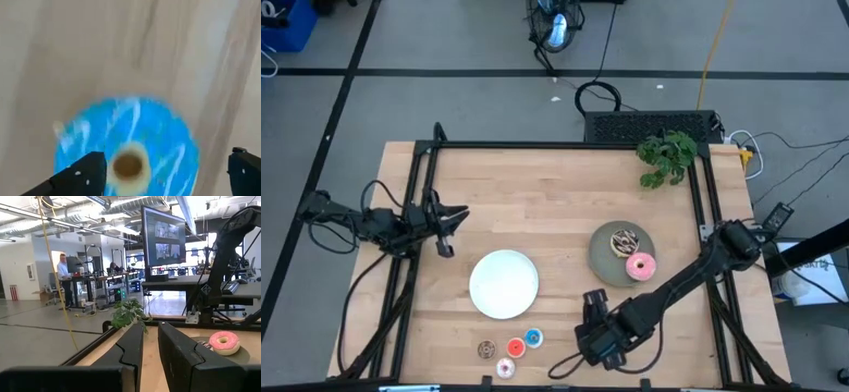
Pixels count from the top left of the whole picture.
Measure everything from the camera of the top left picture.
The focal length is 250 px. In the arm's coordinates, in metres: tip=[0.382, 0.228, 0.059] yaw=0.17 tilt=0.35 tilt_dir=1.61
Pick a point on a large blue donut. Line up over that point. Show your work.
Large blue donut: pixel (128, 166)
Spot straight below the gripper: (159, 147)
Error right in the picture ~ -0.016 m
Error up in the picture ~ -0.012 m
Picture right, in the arm's axes = (cos(yaw), sin(yaw)) = (cos(0.17), sin(0.17)) = (0.986, 0.169)
Picture up, in the arm's axes = (-sin(yaw), cos(yaw)) = (-0.169, 0.986)
Move = error right * picture right + error up * picture up = -0.016 * (0.986, 0.169) + (-0.012) * (-0.169, 0.986) = (-0.014, -0.015) m
Target = tip + move = (0.382, 0.228) + (-0.014, -0.015) = (0.368, 0.213) m
Length of the move = sqrt((-0.014)**2 + (-0.015)**2) = 0.021 m
Lined up to begin with (within 0.02 m)? 0.021 >= 0.02, so no
